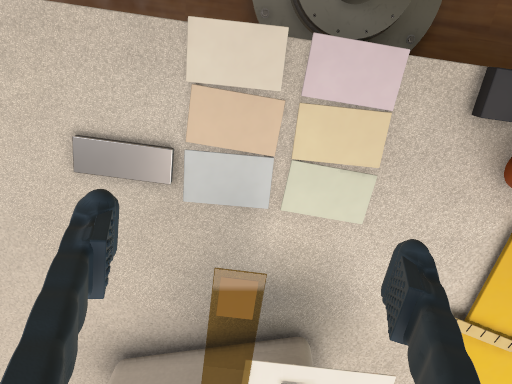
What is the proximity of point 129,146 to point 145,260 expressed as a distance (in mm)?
177

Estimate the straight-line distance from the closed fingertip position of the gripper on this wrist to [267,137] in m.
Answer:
0.329

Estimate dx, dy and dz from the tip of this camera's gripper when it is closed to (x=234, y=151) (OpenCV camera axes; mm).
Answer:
(-29, -79, 323)

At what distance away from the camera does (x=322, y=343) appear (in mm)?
611

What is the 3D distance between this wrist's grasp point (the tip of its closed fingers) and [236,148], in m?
0.331

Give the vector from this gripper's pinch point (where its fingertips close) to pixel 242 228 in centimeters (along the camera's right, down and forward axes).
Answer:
(-1.9, 2.8, 36.3)

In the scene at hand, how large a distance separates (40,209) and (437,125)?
554 millimetres

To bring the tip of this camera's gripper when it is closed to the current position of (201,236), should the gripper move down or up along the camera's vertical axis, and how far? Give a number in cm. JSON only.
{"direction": "down", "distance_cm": 4.0}

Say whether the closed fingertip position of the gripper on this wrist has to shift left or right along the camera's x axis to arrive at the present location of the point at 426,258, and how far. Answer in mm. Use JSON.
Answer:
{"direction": "right", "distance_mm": 73}

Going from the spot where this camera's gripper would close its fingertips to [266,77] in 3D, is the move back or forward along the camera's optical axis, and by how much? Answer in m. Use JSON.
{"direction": "forward", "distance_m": 0.288}

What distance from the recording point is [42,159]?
50.3 centimetres

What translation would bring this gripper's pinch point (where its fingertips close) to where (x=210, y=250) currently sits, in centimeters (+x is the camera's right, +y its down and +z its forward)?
(-6.7, 6.2, 37.6)

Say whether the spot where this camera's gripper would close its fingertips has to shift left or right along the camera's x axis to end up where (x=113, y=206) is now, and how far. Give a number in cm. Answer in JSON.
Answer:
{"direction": "left", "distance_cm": 5.9}

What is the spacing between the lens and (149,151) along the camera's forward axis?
48.7 centimetres

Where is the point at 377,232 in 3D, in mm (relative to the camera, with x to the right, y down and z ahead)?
(176, 59, 540)

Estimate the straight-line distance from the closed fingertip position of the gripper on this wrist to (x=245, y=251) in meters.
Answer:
0.382

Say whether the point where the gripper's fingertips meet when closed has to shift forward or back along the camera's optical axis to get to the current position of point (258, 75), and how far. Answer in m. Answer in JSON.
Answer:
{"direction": "forward", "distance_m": 0.287}

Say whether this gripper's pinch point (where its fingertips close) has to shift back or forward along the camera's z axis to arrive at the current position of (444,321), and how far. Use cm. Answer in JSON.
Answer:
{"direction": "back", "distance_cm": 5.1}

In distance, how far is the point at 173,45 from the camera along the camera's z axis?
0.452 meters

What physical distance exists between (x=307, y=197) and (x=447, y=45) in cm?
90.4
